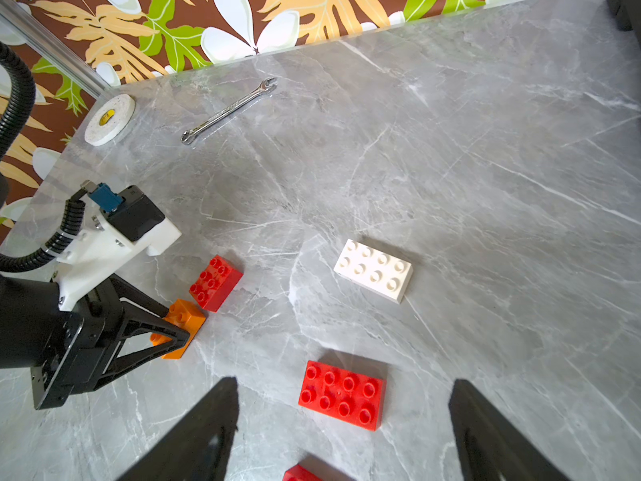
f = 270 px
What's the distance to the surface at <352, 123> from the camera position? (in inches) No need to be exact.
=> 13 in
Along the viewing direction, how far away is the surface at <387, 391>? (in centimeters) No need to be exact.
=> 21 cm
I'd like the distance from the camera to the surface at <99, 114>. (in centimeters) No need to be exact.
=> 62 cm
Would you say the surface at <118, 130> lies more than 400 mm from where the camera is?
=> yes
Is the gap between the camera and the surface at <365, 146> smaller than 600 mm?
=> yes
